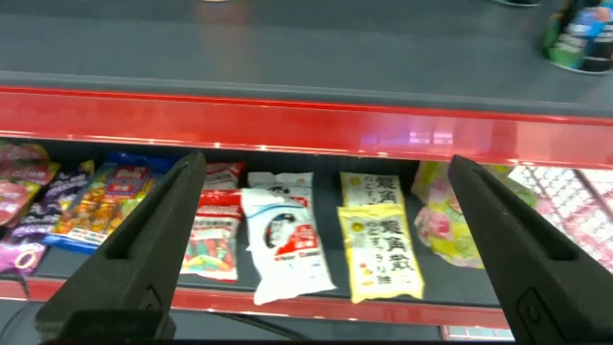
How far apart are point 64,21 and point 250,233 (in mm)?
389

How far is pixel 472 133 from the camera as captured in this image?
0.24 metres

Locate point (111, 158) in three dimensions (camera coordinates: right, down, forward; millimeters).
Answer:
(-423, -43, 690)

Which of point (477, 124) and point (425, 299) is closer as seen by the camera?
point (477, 124)

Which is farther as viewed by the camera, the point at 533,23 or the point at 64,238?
the point at 64,238

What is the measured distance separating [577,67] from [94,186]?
2.520ft

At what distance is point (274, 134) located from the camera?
24.5 centimetres

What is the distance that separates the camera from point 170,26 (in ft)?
1.05

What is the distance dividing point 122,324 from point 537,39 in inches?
16.28

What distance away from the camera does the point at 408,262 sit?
572mm

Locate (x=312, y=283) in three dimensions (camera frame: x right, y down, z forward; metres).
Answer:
(0.012, 0.177, 0.535)

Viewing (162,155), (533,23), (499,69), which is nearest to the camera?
(499,69)

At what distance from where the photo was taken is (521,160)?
247mm

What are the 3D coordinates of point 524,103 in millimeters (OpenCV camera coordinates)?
(165, -57, 237)

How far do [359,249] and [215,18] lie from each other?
43.9 cm

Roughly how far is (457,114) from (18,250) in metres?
0.74

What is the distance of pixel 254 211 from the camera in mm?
574

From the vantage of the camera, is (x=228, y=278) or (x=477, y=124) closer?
(x=477, y=124)

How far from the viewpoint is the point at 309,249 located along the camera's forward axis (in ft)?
1.81

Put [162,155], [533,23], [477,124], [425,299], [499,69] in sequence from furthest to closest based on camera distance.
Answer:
[162,155] → [425,299] → [533,23] → [499,69] → [477,124]

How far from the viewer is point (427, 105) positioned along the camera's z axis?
0.24 metres

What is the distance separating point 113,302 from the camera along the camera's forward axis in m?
0.07

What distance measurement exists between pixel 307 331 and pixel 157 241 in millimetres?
860
